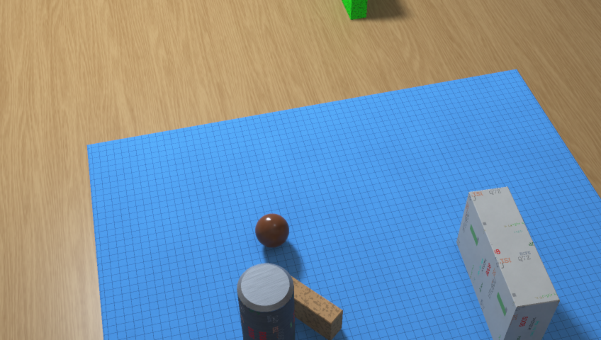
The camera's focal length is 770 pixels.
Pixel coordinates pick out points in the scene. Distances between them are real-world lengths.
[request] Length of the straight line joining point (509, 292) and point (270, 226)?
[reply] around 27.4 centimetres
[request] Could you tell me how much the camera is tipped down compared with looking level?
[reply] around 49°
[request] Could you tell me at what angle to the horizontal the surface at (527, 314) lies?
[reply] around 90°
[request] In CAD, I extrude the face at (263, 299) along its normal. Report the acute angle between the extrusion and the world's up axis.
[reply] around 0°
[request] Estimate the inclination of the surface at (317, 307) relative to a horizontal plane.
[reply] around 0°
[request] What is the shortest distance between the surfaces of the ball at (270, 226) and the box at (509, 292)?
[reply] around 19.7 centimetres
